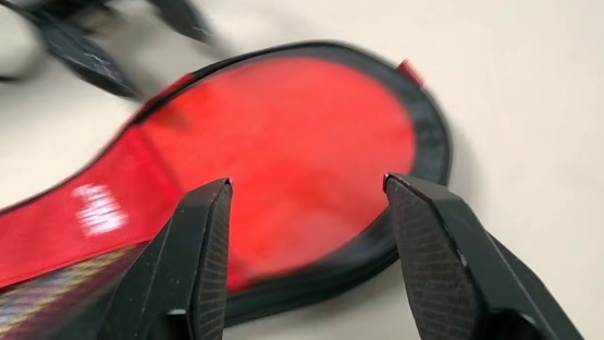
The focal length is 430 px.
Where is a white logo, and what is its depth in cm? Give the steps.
Position in the image: (100, 216)
Endpoints: (78, 215), (114, 201)
Apparent span = √((114 - 78)² + (215 - 201)²) = 39 px
True span ≈ 2.0 cm
Depth = focal length × true span / apparent span = 430 × 2.0 / 39 = 22.1 cm
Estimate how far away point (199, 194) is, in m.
0.086
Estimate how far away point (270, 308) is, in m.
0.192
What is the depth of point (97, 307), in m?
0.195
